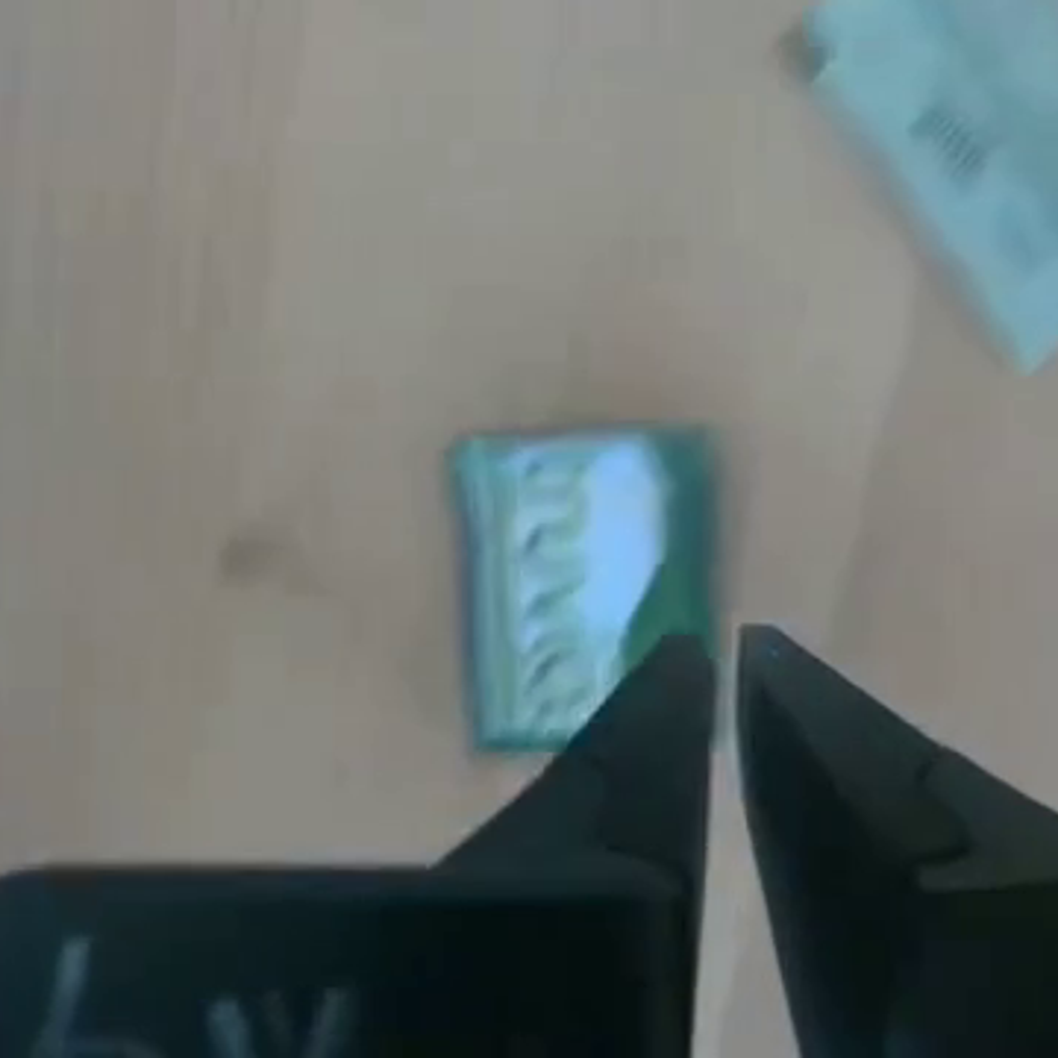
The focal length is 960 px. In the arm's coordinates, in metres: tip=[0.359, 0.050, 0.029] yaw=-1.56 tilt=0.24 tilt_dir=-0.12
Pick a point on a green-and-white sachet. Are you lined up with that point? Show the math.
Green-and-white sachet: at (568, 577)
Spot straight below the gripper: (676, 615)
Error right in the image ≈ -0.017 m
Error up in the image ≈ 0.006 m
Image right, in the arm's axes = (cos(yaw), sin(yaw)) = (cos(-1.56), sin(-1.56)) = (0.011, -1.000)
Image up, in the arm's axes = (-sin(yaw), cos(yaw)) = (1.000, 0.011)
Move = error right × image right + error up × image up = -0.017 × (0.011, -1.000) + 0.006 × (1.000, 0.011) = (0.006, 0.017) m
Goal = tip + move = (0.359, 0.050) + (0.006, 0.017) = (0.365, 0.067) m
Length of the move = √(0.006² + 0.017²) = 0.018 m
Lined up (within 0.02 m)? 0.018 < 0.02, so yes
